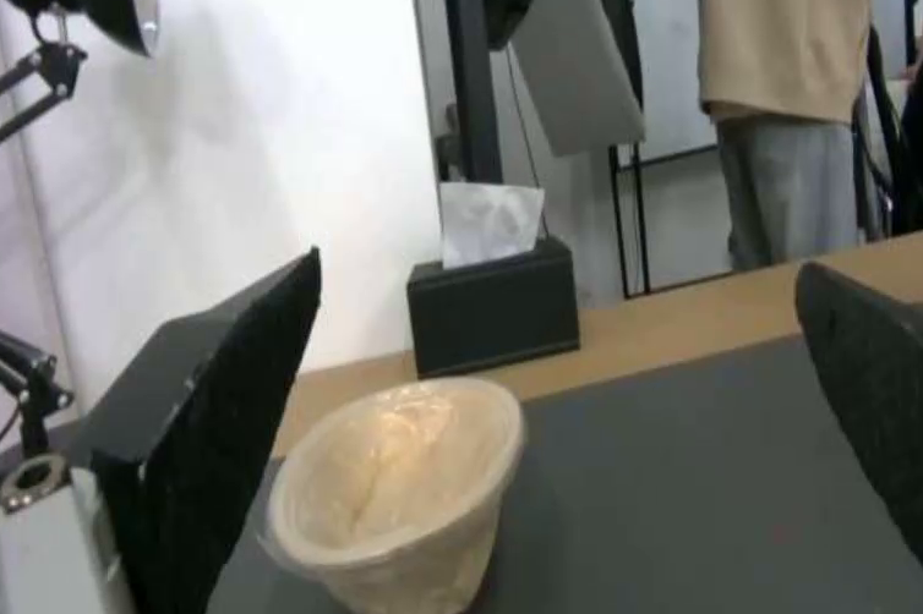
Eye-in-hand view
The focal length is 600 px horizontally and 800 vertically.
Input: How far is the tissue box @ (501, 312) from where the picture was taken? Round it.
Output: approx. 71 cm
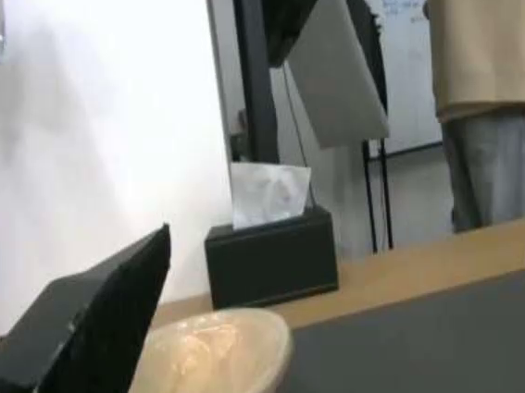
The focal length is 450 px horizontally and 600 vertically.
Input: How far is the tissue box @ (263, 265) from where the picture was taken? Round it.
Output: approx. 69 cm
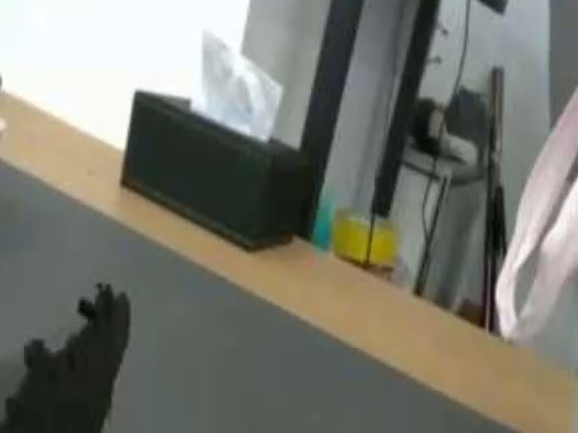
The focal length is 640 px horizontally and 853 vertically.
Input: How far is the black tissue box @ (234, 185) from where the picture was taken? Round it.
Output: approx. 83 cm
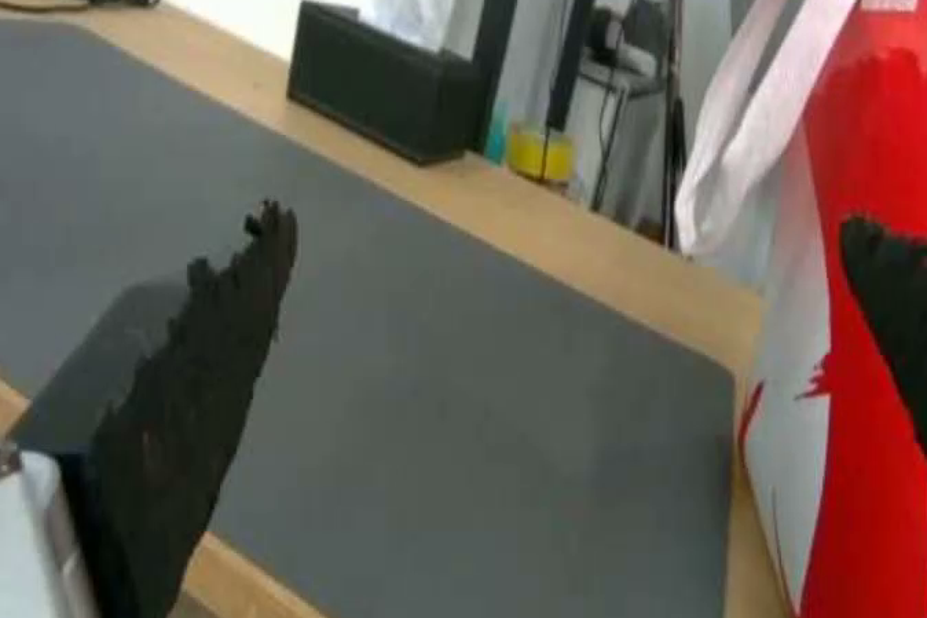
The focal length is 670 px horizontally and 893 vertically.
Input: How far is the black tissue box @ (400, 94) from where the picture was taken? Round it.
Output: approx. 84 cm
